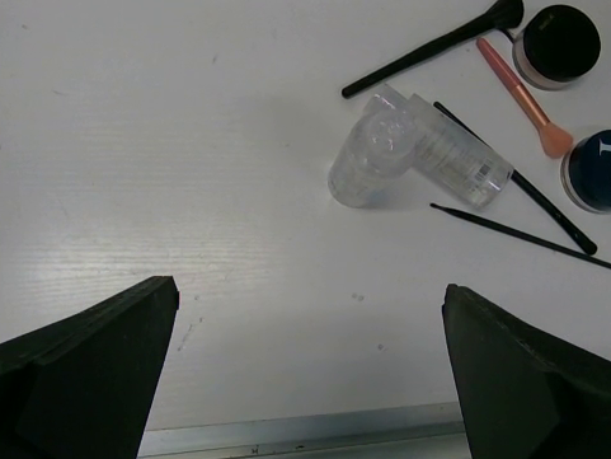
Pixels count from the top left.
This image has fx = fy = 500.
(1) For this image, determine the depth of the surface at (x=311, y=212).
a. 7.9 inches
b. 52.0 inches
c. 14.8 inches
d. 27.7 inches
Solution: c
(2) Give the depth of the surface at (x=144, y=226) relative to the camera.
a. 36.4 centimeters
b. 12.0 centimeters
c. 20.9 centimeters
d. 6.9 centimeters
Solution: a
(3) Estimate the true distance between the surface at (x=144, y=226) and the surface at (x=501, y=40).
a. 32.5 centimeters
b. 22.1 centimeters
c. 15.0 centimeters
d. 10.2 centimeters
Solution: a
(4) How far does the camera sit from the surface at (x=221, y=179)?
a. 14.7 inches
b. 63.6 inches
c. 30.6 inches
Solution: a
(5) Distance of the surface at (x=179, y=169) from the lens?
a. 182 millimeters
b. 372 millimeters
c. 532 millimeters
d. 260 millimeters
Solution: b
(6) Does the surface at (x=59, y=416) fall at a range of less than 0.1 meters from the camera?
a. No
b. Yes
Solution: b
